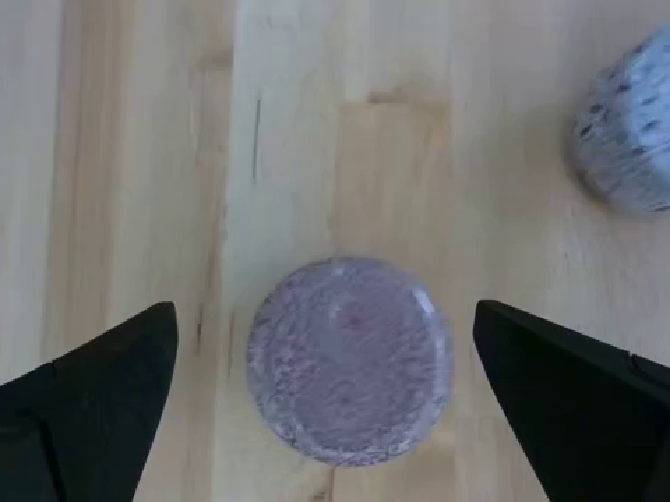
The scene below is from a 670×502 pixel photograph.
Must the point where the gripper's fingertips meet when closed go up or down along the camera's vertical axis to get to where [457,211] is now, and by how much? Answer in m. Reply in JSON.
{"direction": "up", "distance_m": 0.034}

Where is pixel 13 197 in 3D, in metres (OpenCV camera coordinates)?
(-0.131, -0.022, 0.173)

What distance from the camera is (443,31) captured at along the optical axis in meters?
0.19

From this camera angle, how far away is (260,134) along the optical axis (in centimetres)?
18.1

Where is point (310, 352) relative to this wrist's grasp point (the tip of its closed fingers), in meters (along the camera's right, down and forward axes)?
(-0.008, 0.011, 0.021)

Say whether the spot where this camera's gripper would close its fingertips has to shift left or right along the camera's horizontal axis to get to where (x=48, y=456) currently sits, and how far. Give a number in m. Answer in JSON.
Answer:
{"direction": "left", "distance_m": 0.037}

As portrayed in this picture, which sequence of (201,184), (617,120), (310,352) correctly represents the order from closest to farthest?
(310,352) → (617,120) → (201,184)

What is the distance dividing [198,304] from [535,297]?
0.13 meters

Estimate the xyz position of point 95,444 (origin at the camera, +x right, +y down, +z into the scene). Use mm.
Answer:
(-36, 29, 66)

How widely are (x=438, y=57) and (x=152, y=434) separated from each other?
6.79 inches

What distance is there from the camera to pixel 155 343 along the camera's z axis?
3.44 inches

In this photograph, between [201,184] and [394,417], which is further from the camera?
[201,184]

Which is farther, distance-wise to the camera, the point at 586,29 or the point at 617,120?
the point at 586,29

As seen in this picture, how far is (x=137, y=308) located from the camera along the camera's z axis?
171mm

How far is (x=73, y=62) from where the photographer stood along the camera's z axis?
0.18 meters

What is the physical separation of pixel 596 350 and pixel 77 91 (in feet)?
0.65

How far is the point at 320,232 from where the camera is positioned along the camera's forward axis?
179mm

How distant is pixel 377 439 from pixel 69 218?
14.3cm

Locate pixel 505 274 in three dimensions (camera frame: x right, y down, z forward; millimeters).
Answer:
(65, 9, 181)

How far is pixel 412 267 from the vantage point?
179mm

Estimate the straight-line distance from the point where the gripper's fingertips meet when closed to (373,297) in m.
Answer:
0.03

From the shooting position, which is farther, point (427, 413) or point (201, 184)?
point (201, 184)

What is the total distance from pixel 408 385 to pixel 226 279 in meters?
0.08

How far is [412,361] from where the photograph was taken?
0.436 ft

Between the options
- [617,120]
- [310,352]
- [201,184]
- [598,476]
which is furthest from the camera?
[201,184]

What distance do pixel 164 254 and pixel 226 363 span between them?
49 mm

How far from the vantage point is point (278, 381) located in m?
0.13
